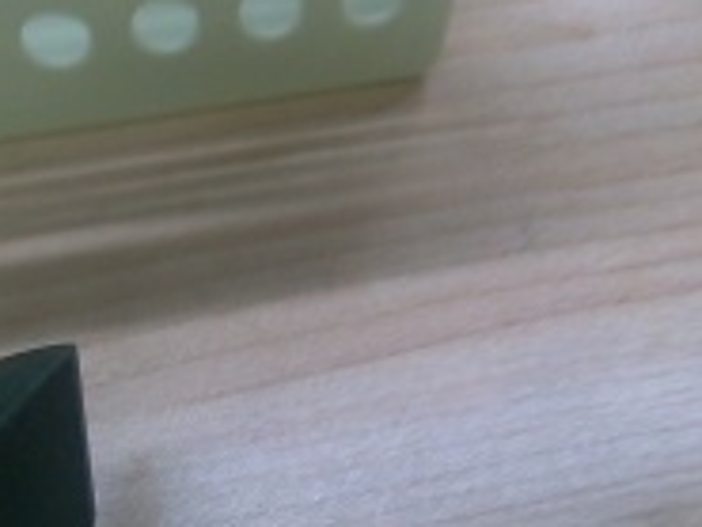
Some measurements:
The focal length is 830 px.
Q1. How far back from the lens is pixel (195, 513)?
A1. 10.9 centimeters, roughly.

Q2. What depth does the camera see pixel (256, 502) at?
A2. Roughly 11.0 centimeters from the viewpoint.

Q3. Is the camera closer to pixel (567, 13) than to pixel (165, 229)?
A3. Nope.

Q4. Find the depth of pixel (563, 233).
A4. 13.3 centimeters, roughly.

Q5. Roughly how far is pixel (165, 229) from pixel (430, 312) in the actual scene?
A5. I'd say 4.4 centimeters.

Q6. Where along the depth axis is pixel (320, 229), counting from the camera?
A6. Approximately 13.2 centimeters.

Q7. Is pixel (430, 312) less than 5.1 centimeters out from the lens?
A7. Nope.

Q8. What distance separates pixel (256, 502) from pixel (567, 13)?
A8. Estimated: 10.6 centimeters.

